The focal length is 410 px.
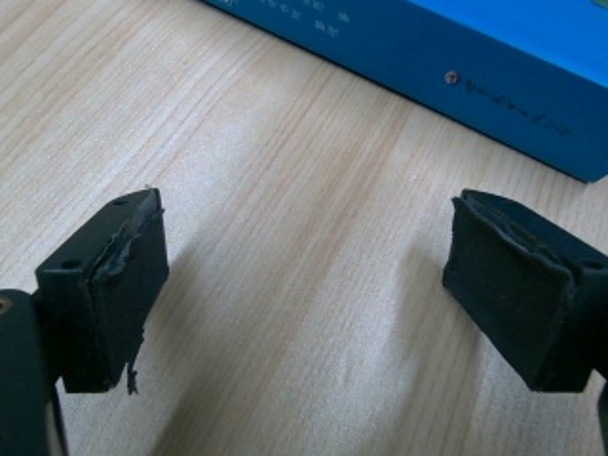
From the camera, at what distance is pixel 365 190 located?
0.114 m

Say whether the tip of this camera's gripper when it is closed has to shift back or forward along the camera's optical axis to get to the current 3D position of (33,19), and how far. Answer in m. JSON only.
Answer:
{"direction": "forward", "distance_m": 0.024}

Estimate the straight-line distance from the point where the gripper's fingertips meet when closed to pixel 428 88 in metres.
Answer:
0.054

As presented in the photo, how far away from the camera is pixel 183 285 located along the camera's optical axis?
0.100 m

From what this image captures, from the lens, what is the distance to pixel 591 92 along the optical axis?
98 millimetres

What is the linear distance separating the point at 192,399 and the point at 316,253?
1.76 inches

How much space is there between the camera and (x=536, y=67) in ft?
0.330

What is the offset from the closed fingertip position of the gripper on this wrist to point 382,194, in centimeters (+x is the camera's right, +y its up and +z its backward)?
(1.8, 1.1, -0.2)

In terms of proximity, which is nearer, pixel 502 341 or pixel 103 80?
pixel 502 341

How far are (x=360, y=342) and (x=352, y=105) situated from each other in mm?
71

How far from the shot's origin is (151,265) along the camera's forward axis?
8.0cm

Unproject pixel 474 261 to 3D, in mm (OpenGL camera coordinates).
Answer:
(34, -7, -84)

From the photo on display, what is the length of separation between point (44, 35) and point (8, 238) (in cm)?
7.6

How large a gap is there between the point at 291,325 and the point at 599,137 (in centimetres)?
8.9

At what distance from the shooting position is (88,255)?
0.063m

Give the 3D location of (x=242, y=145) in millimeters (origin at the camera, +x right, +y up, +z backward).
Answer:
(-18, 24, -118)

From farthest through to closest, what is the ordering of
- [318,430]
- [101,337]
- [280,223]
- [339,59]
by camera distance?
1. [339,59]
2. [280,223]
3. [318,430]
4. [101,337]

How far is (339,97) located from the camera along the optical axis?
0.127 m

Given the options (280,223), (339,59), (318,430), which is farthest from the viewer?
(339,59)

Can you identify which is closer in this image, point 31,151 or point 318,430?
point 318,430

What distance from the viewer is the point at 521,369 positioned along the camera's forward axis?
7.2cm

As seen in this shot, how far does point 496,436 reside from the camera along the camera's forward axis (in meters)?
0.090

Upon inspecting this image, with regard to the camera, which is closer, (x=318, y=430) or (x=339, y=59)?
(x=318, y=430)

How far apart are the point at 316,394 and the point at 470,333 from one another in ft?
0.129

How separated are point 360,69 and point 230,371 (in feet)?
0.311

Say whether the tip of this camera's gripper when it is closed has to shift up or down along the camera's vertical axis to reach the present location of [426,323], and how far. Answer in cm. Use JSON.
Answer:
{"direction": "down", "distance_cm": 2.1}

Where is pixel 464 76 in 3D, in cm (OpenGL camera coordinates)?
(4.2, 4.0, -11.2)
